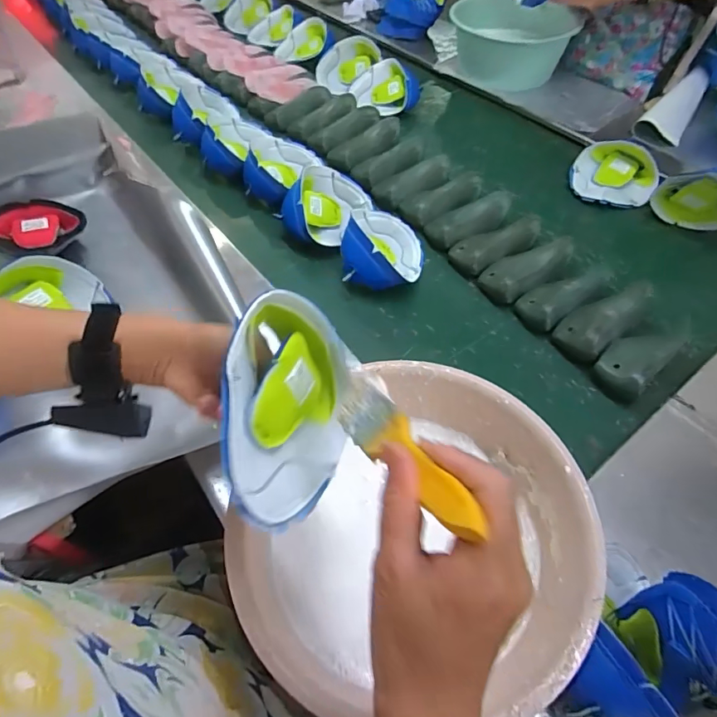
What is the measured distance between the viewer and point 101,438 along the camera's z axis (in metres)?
0.556

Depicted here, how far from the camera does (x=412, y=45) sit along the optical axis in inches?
54.64

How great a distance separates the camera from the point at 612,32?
1.151 meters

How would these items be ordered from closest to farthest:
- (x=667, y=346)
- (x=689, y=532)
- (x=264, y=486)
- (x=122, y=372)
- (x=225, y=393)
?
(x=225, y=393), (x=264, y=486), (x=122, y=372), (x=689, y=532), (x=667, y=346)

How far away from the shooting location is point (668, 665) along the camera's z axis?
0.369m

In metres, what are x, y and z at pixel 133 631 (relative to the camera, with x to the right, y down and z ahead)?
(-0.144, 0.174, 0.296)

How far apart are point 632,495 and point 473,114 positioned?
3.168 feet

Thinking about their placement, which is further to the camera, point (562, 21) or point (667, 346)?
point (562, 21)

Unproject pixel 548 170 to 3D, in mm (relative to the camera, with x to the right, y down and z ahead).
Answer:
(421, -415, 1024)

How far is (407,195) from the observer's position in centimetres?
89.8

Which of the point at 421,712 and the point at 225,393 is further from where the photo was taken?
the point at 225,393

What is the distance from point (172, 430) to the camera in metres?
0.559

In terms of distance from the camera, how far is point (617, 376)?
25.23 inches

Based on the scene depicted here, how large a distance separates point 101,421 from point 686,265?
925 mm

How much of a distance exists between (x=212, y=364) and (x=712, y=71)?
138.0 centimetres

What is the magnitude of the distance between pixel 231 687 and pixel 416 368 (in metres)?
0.332

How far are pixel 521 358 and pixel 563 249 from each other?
0.207 meters

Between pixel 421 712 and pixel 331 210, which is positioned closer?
pixel 421 712

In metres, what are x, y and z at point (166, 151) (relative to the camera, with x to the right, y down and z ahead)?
(-0.437, -0.471, 1.055)

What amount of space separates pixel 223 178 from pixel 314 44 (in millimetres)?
628

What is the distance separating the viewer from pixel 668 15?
111.3 centimetres

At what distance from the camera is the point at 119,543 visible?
607mm

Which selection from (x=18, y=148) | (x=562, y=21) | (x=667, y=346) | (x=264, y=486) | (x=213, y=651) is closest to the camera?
(x=264, y=486)
